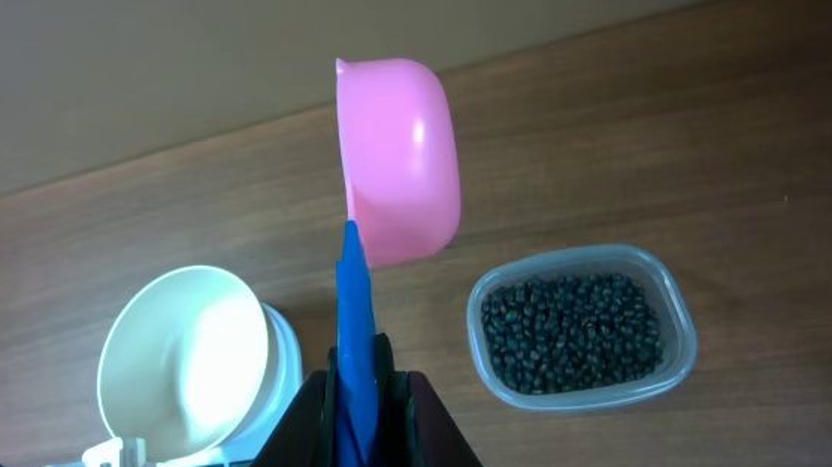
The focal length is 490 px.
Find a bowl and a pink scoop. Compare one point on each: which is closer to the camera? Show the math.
Bowl: pixel (595, 258), depth ≈ 39.5 cm
Pink scoop: pixel (396, 135), depth ≈ 13.7 cm
Depths: 13.7 < 39.5
Answer: pink scoop
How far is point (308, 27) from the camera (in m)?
0.53
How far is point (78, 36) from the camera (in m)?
0.51
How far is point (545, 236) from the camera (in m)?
0.48
